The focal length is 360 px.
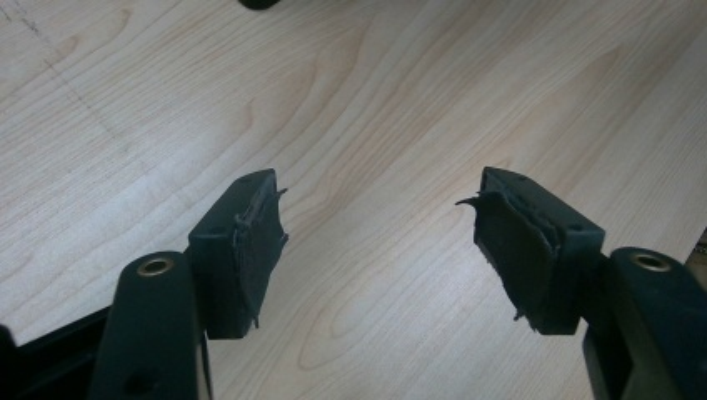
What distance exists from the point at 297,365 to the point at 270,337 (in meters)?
0.019

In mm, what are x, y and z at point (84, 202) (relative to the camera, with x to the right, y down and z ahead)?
(-139, 1, 185)

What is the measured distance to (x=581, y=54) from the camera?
26.8 centimetres

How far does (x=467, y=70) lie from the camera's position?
0.247 metres

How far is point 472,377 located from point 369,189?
115 mm

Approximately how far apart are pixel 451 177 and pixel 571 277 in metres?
0.150

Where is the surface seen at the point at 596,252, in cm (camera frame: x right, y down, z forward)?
(5.0, 1.1, 7.4)

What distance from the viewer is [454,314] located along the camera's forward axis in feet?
0.649

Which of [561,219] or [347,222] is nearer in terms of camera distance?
[561,219]

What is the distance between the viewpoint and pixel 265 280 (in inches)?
3.64

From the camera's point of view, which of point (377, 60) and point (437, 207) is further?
point (377, 60)

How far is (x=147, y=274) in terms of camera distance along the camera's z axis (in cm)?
7.0

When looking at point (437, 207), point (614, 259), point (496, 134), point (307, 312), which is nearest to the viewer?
point (614, 259)

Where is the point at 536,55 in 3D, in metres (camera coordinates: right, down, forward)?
(0.132, -0.105, 0.260)

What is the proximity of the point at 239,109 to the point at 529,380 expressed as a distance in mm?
222

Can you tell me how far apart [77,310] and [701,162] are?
39.5 cm

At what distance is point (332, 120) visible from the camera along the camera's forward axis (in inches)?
8.67

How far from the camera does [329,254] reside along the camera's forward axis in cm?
19.7

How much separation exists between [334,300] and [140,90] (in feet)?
0.533

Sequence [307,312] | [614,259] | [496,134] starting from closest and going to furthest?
[614,259], [307,312], [496,134]

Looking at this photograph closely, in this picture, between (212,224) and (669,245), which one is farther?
(669,245)

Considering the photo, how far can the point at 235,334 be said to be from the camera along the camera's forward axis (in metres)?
0.081

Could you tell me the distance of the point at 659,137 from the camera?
0.840 ft
